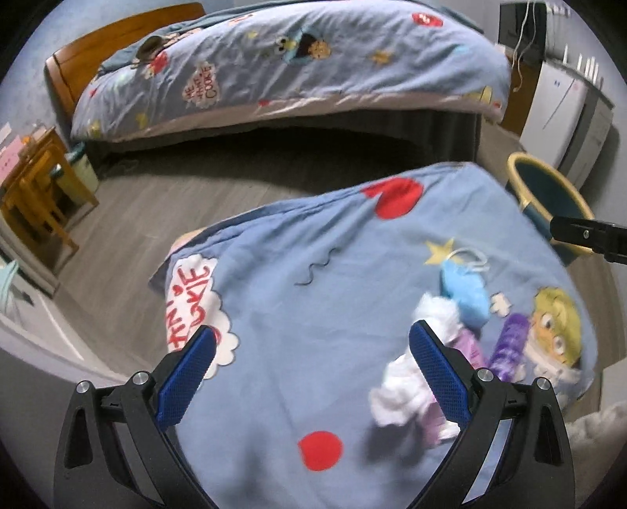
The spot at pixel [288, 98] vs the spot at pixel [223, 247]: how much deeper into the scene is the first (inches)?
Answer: 9.8 inches
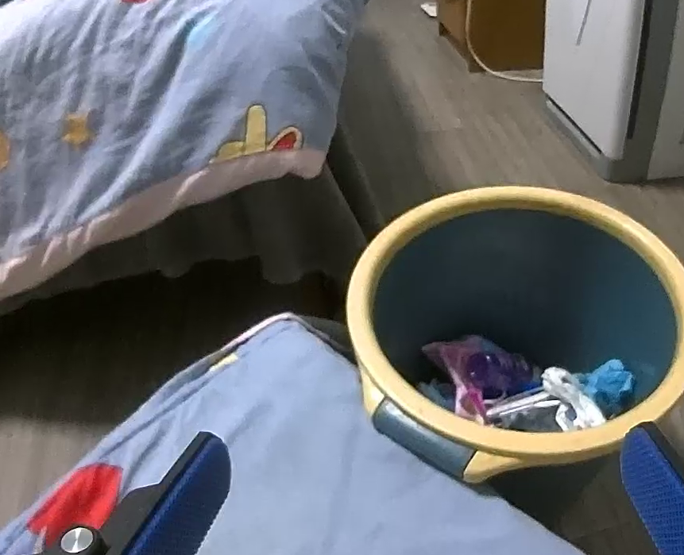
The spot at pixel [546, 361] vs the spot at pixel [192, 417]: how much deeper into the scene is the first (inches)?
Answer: 7.0 inches
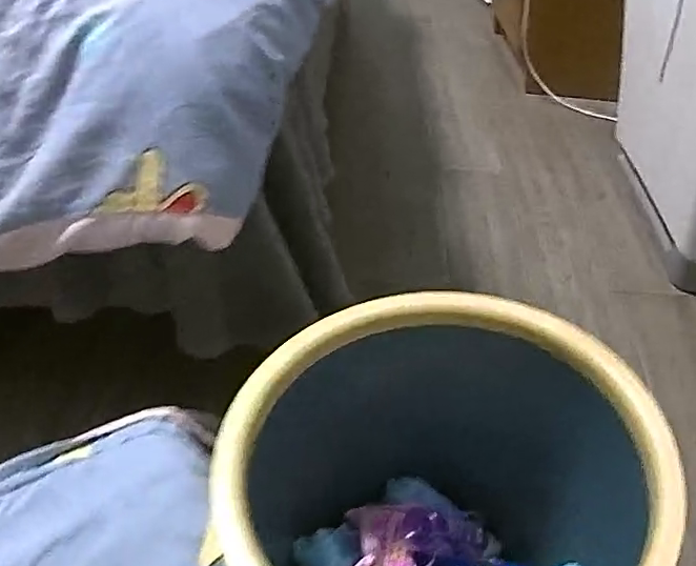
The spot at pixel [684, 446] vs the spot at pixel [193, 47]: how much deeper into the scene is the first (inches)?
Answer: 10.7 inches
